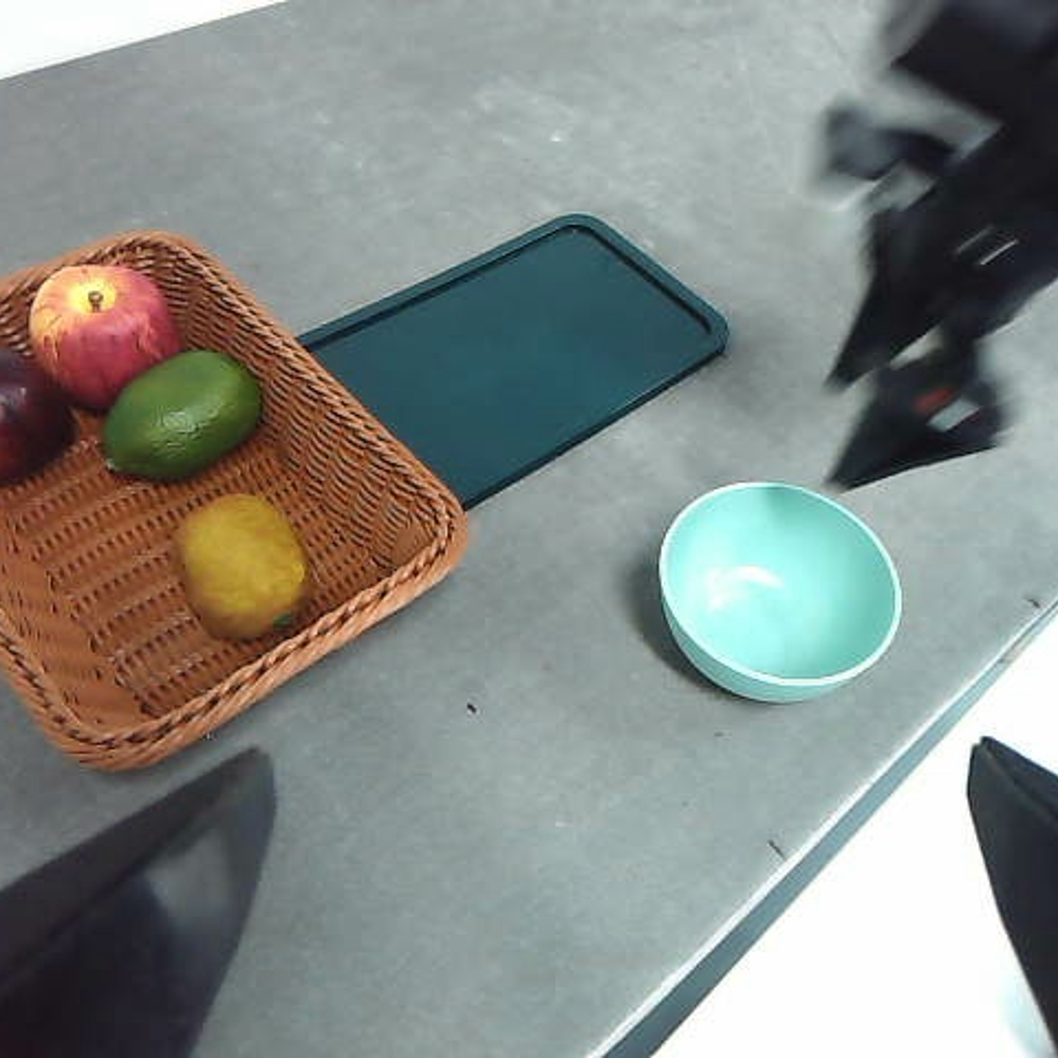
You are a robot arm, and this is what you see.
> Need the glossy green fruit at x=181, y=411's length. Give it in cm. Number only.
8.3
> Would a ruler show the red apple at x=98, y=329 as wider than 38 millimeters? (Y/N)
Y.
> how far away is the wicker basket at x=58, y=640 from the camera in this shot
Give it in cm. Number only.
45.5
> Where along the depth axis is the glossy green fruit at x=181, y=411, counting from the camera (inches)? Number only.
19.8
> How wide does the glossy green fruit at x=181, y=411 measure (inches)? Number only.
2.2
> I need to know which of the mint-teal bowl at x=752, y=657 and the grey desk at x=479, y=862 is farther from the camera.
mint-teal bowl
